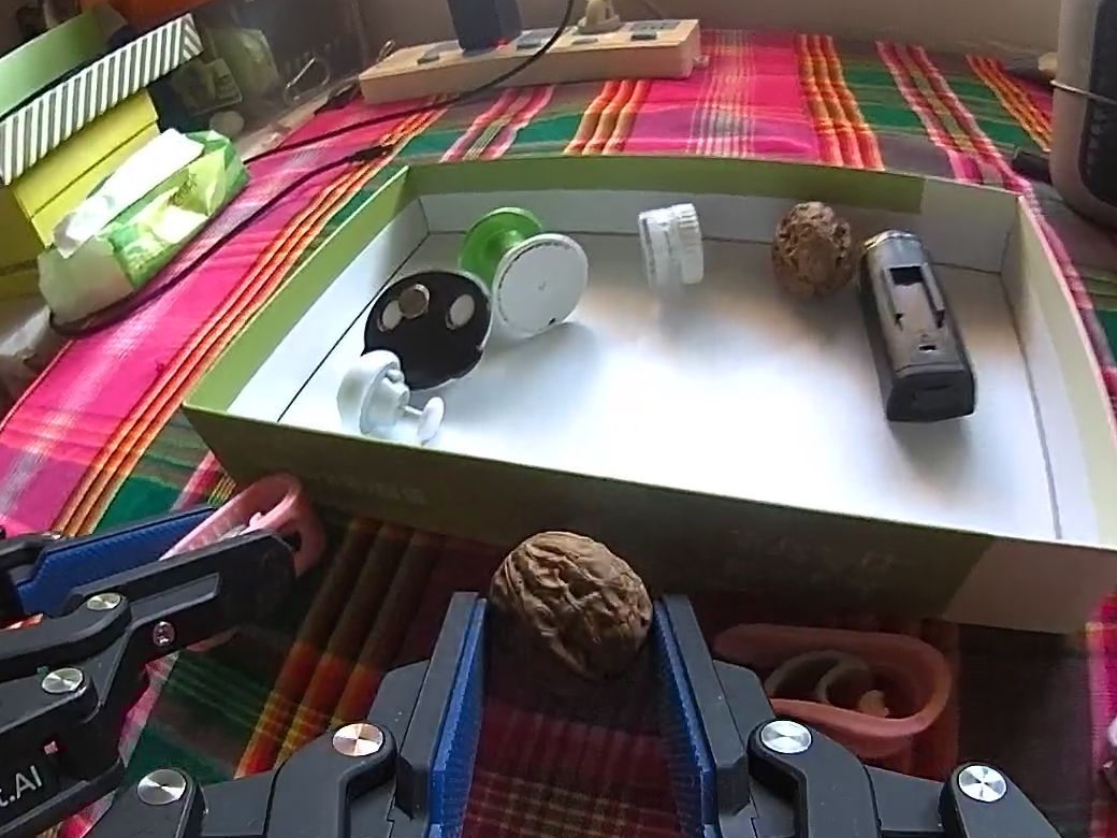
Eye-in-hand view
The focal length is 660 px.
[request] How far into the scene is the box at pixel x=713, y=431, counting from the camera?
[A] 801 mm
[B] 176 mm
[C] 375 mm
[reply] B
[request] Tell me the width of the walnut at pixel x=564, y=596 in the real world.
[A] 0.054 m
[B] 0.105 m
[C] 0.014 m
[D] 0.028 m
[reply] D
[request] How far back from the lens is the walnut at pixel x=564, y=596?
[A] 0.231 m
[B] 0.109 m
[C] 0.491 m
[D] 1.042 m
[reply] B
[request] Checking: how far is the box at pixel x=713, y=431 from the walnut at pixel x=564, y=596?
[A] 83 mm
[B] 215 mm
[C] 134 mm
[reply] A
